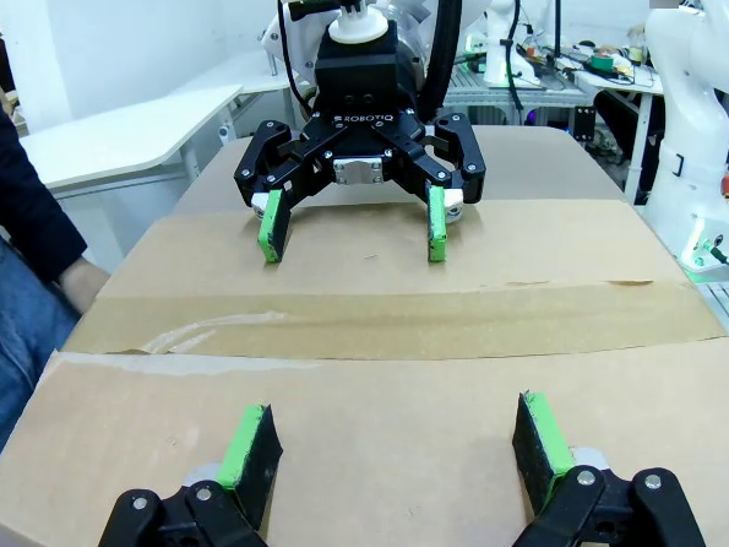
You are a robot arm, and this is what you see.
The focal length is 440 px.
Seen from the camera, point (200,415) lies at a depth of 16 cm.
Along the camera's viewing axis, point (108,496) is 13 cm out.
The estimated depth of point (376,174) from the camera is 27 cm.
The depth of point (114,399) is 16 cm.
